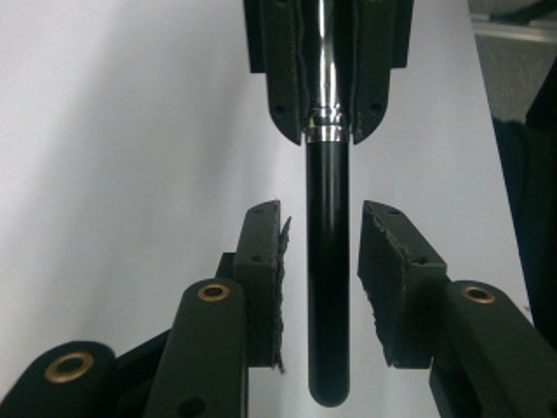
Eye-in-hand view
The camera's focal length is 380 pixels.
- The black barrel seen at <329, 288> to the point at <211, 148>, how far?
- 13.2 cm
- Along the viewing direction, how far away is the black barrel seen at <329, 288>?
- 9.0 cm
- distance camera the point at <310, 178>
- 8.8 cm
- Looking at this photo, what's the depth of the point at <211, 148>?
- 20.1 cm
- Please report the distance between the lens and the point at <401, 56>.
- 10.0 cm
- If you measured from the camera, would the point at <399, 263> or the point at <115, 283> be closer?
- the point at <399, 263>
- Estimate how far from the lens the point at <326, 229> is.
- 8.8 cm
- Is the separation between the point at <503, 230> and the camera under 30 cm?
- yes
